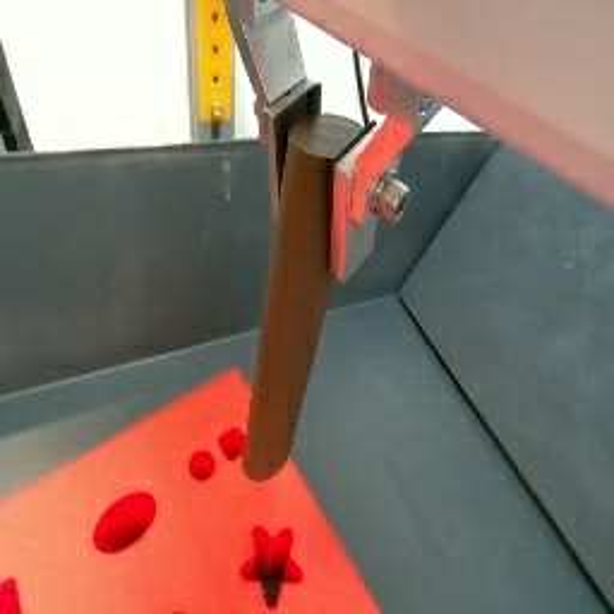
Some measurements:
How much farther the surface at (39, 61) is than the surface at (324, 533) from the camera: 10.2 centimeters.
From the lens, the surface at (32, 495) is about 23.3 centimeters away.
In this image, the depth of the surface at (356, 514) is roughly 31.0 centimeters.
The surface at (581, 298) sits 35.2 centimeters from the camera.
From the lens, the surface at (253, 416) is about 19.7 centimeters away.
